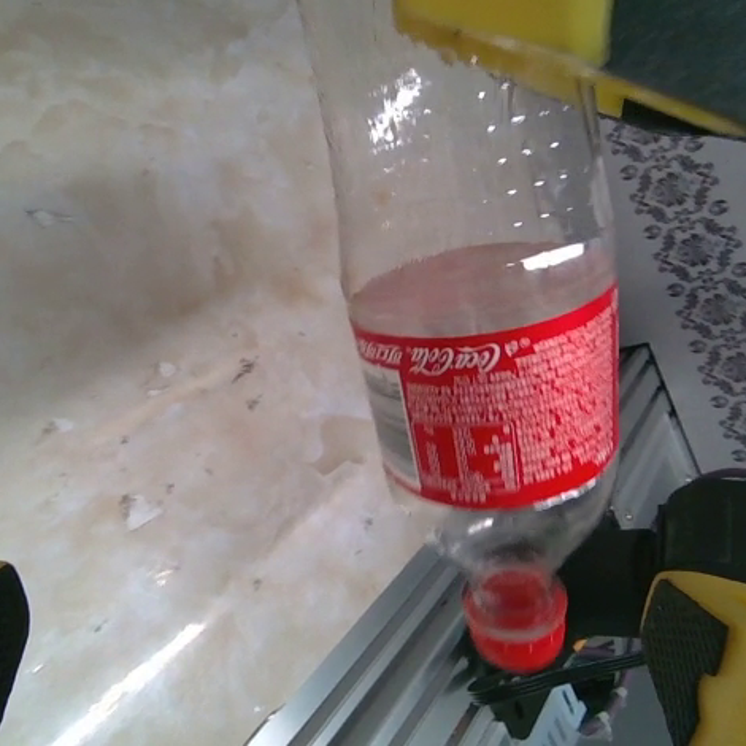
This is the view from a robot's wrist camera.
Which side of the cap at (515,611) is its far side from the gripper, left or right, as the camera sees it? right
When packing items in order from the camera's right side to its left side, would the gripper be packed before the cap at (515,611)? no
